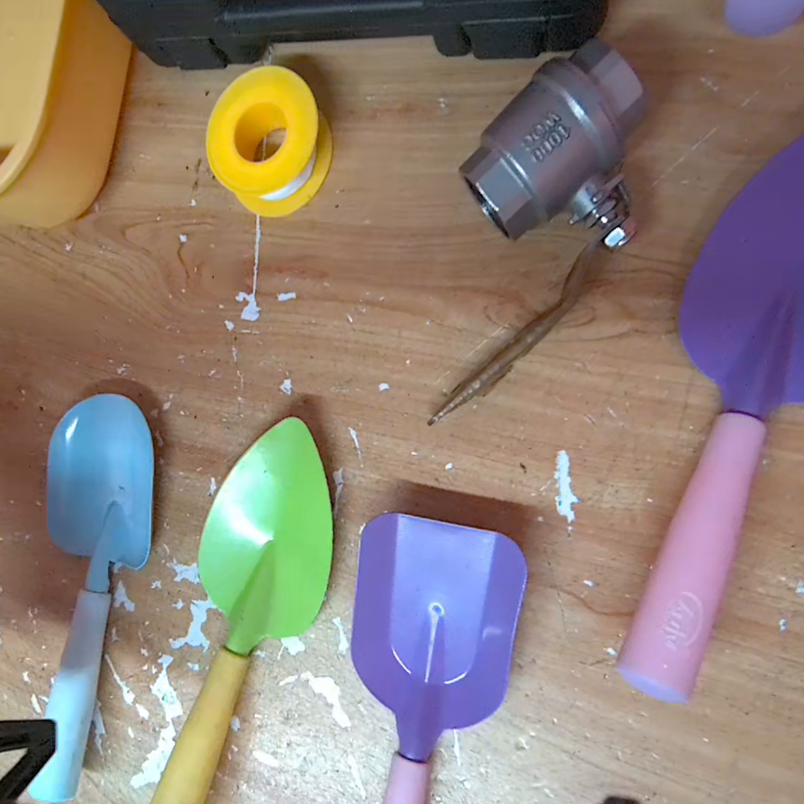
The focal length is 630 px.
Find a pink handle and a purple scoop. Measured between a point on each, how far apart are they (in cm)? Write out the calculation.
Pink handle: pixel (679, 606), depth ≈ 22.5 cm
Purple scoop: pixel (442, 575), depth ≈ 27.5 cm
Offset across the image ≈ 7.5 cm
Depth offset = 27.5 − 22.5 = 5.0 cm
Total distance = √(offset across the image² + depth offset²) = √(7.5² + 5.0²) = 9.0 cm
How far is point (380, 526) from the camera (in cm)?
27.7
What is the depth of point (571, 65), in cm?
23.5
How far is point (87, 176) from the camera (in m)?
0.341
